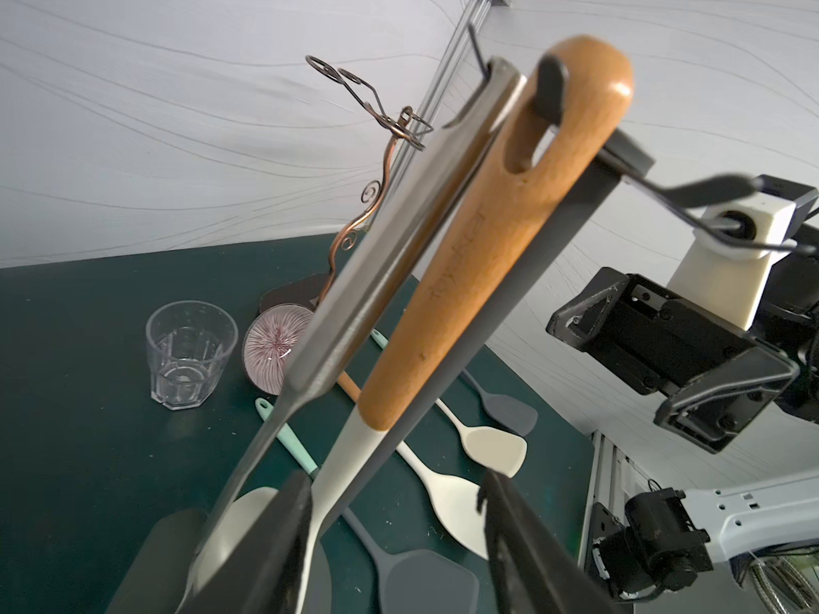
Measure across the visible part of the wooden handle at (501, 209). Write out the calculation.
Real size ≈ 11.7 cm
Edge pixels: (362, 418), (610, 46)
Size in the image = √((610 - 362)² + (418 - 46)²) = 447 px
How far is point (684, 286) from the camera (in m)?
0.25
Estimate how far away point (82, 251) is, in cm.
46.1
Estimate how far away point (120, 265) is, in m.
0.48
